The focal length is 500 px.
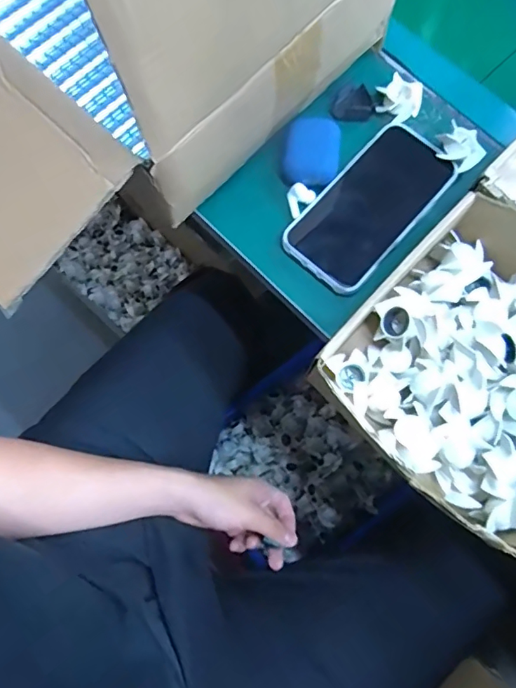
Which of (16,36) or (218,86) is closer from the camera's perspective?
(218,86)

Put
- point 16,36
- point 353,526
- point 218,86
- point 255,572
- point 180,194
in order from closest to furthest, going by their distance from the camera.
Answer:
point 218,86
point 180,194
point 16,36
point 255,572
point 353,526

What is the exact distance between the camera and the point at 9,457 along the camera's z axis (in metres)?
0.43

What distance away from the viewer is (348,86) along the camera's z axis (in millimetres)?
490

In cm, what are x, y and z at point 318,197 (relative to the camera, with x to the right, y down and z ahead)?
(5.4, -13.2, 45.3)

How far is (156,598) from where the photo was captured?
1.600 feet

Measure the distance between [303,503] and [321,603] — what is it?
17.36 inches

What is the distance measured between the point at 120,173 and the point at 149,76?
0.08m

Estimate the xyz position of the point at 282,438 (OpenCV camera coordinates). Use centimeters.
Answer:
(4.5, 17.5, 92.6)

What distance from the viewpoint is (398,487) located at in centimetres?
97.2

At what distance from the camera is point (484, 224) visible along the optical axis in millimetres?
420

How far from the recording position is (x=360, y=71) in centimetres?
49.7

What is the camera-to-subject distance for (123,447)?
1.838 ft

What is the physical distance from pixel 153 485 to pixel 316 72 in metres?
0.40

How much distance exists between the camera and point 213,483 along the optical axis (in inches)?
20.47

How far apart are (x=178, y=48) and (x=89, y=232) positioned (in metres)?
0.91

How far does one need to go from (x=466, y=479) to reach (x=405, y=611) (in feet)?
0.60

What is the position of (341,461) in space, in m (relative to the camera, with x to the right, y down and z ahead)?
(0.153, 0.215, 0.919)

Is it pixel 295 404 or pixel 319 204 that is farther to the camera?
pixel 295 404

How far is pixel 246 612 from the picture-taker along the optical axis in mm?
515

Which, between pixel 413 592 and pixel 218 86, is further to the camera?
pixel 413 592

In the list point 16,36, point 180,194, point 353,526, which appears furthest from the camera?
point 353,526

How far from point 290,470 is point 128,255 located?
57.9cm
